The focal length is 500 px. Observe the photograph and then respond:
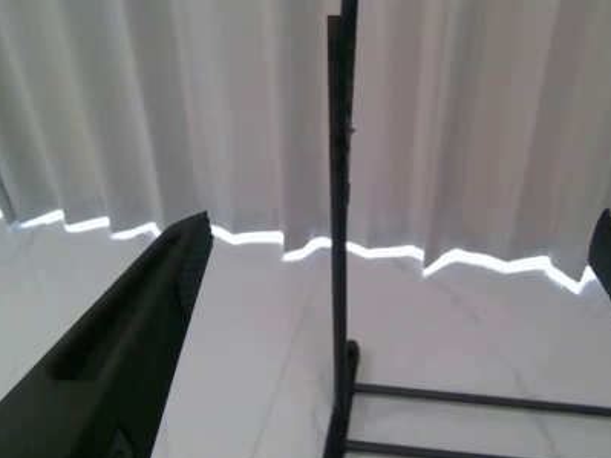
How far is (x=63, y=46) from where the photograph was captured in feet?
4.487

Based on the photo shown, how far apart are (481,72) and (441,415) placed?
0.817 m

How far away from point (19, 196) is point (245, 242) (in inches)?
27.80

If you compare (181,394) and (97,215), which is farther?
(97,215)

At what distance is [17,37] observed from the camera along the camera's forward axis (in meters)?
1.387

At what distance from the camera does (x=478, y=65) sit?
3.898ft

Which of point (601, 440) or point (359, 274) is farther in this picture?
point (359, 274)

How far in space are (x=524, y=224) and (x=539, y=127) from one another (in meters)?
0.286

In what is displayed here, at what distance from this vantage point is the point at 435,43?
1.184 metres

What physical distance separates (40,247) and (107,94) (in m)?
0.499

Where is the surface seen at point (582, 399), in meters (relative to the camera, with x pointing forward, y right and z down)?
(1.004, 0.602, 0.370)

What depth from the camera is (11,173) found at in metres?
1.584

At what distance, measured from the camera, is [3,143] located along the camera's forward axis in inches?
60.63

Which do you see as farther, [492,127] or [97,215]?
[97,215]

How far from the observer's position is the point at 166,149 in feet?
4.822

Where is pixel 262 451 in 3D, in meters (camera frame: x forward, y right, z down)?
(0.949, -0.079, 0.426)

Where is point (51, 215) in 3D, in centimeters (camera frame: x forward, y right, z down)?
(164.6, -78.7, -4.1)

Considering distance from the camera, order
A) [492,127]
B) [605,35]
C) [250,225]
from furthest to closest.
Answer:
[250,225] → [492,127] → [605,35]

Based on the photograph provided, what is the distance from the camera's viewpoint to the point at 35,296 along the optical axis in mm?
1364

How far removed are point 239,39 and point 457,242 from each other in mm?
817

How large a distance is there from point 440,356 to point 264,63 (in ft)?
2.793

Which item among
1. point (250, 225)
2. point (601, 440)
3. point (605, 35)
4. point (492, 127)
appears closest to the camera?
point (601, 440)

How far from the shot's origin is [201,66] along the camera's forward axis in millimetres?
1352
